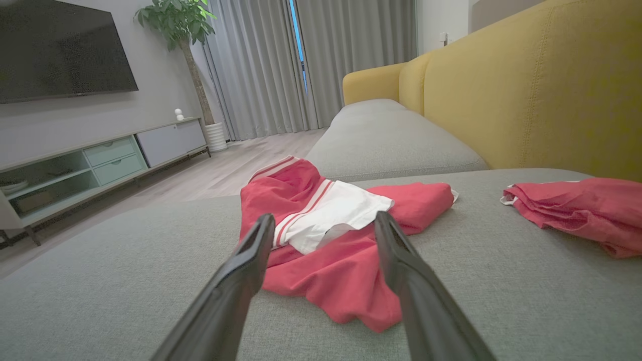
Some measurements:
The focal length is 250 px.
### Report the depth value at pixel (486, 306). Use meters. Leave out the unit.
0.203

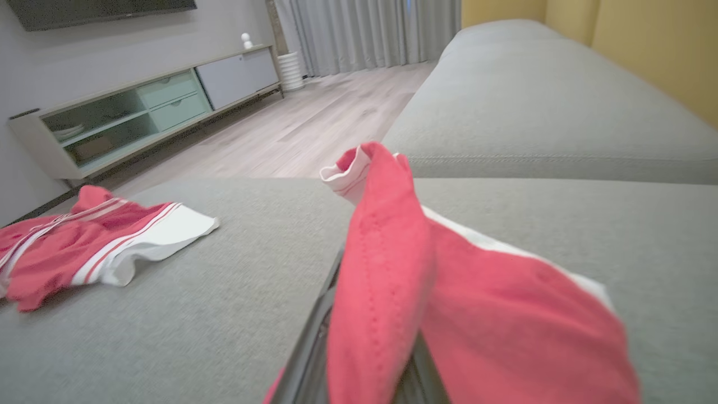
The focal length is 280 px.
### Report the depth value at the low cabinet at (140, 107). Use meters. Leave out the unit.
1.717

